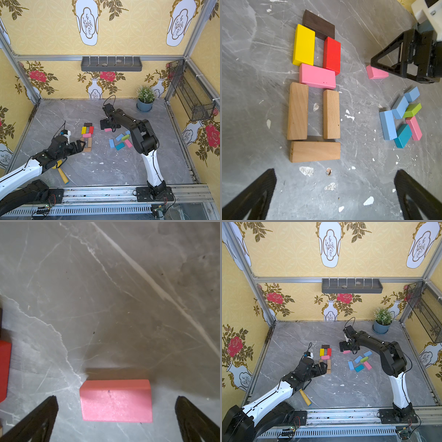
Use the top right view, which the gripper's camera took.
How far does the hand have to reach forward to get level with the dark brown block at (319, 25)?
Options: 19.2cm | 37.3cm

19.2cm

Which side of the fingers is the bottom tan block at (315, 151) on, and how far over?
Options: left 2.5cm | right 2.5cm

left 2.5cm

How do I get my jaws over to the red block at (332, 54)? Need all three directions.
Options: left 0.2cm / up 6.5cm / forward 17.3cm | left 0.2cm / down 6.5cm / forward 17.3cm

left 0.2cm / up 6.5cm / forward 17.3cm

